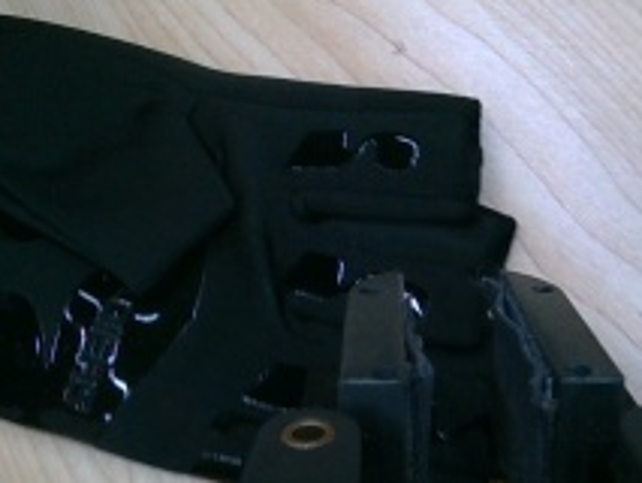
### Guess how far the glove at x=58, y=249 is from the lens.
6.4 inches

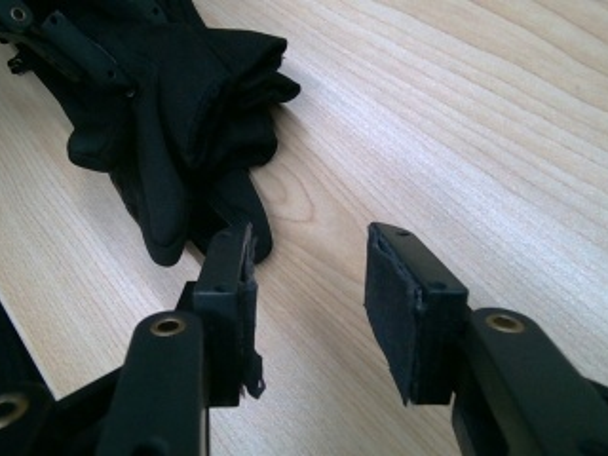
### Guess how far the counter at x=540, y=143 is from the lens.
6.2 inches

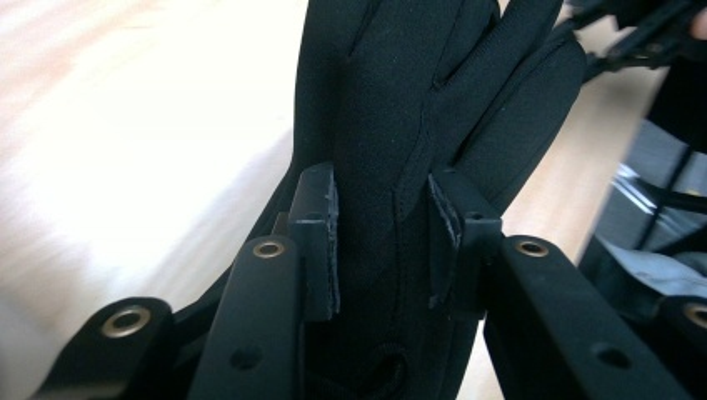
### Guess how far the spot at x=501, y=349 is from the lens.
2.8 inches

